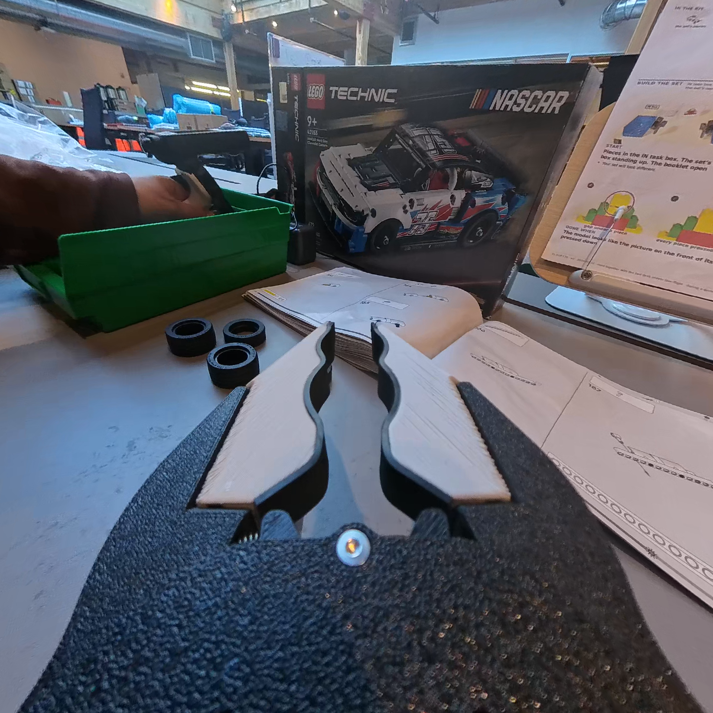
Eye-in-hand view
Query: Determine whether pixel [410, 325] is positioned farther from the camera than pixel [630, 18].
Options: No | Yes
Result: No
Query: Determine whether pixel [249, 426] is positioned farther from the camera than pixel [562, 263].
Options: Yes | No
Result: No
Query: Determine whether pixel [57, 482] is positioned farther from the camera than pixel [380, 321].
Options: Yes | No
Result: No
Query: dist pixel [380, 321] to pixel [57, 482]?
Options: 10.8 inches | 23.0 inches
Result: 10.8 inches
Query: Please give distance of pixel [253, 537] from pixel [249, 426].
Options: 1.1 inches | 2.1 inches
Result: 1.1 inches
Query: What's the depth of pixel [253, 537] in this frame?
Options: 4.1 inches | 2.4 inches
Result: 2.4 inches
